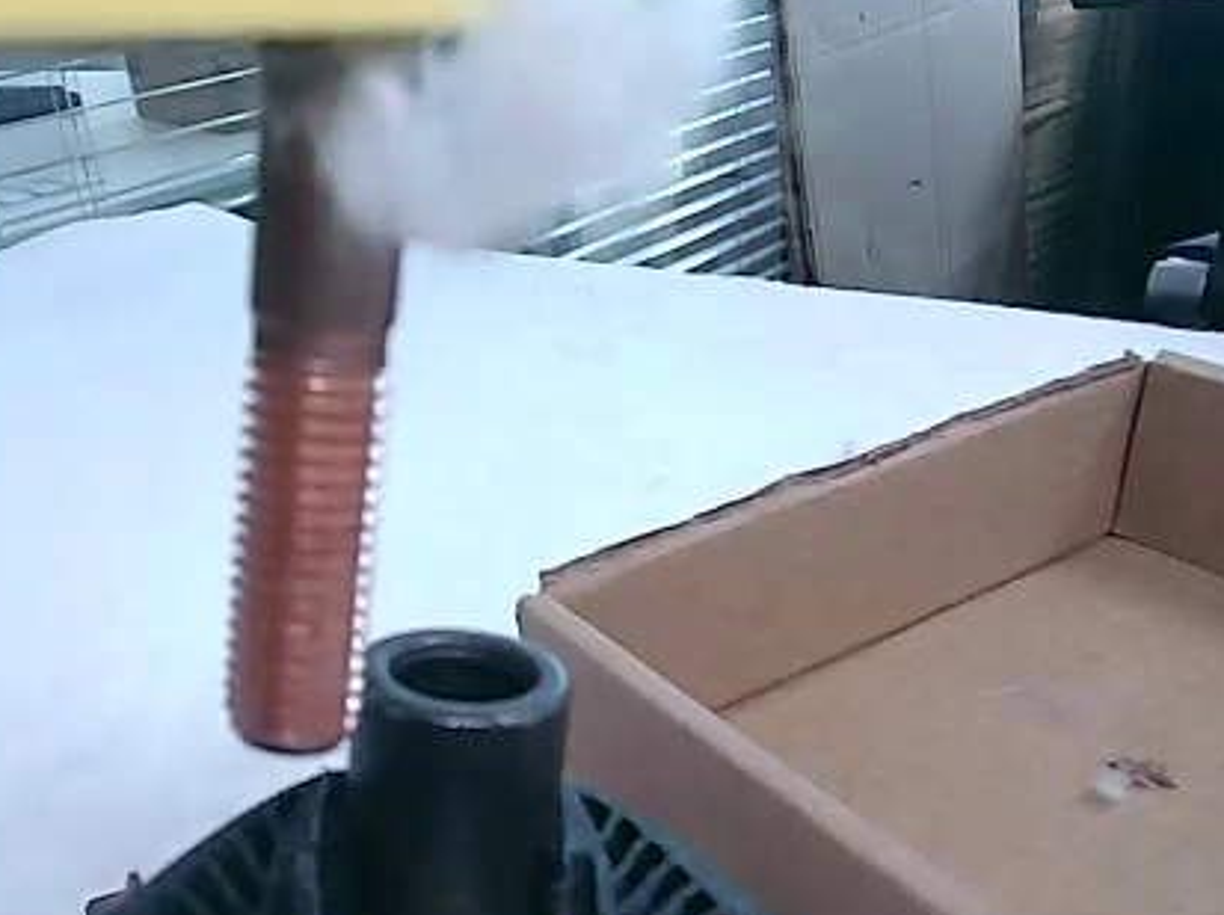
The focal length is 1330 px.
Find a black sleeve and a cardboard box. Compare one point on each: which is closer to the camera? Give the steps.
Black sleeve: at (457, 824), depth ≈ 11.4 cm
Cardboard box: at (926, 584), depth ≈ 27.0 cm
Compare the depths: 11.4 < 27.0
Closer: black sleeve
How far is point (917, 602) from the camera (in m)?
0.270
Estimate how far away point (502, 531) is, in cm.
35.3
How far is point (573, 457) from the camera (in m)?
0.394
